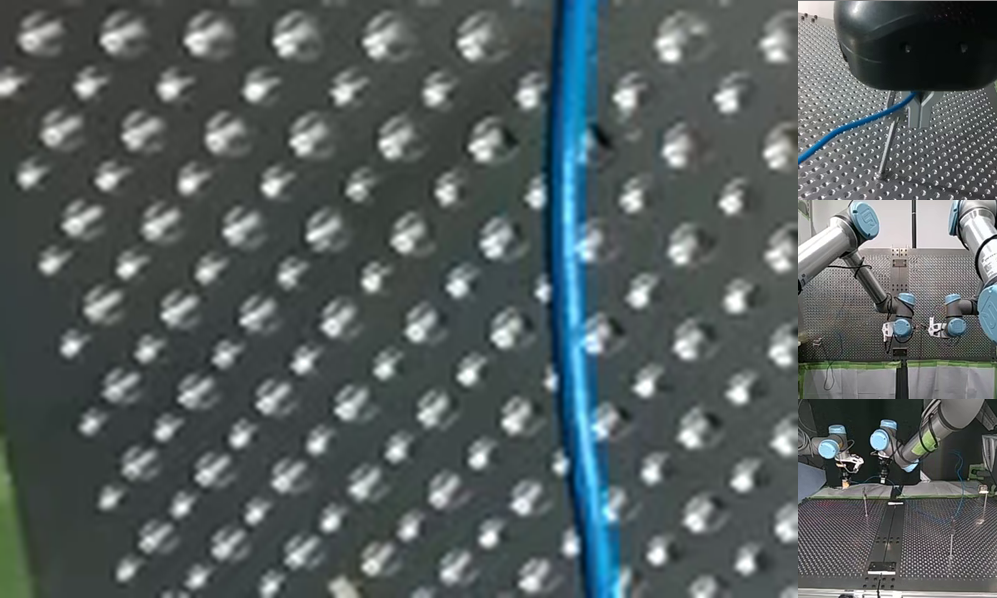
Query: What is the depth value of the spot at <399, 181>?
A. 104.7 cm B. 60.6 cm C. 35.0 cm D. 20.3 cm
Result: C. 35.0 cm
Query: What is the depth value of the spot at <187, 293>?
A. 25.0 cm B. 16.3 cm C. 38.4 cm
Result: C. 38.4 cm
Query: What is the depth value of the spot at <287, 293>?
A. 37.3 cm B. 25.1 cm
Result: A. 37.3 cm
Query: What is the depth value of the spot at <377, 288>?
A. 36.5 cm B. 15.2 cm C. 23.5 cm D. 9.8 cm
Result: A. 36.5 cm
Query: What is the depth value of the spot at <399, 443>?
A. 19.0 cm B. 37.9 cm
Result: B. 37.9 cm
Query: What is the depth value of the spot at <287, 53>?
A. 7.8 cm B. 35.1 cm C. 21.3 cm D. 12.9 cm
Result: B. 35.1 cm
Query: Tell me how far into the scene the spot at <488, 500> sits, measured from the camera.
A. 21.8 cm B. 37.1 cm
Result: B. 37.1 cm
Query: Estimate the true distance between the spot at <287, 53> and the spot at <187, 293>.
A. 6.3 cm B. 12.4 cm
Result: A. 6.3 cm
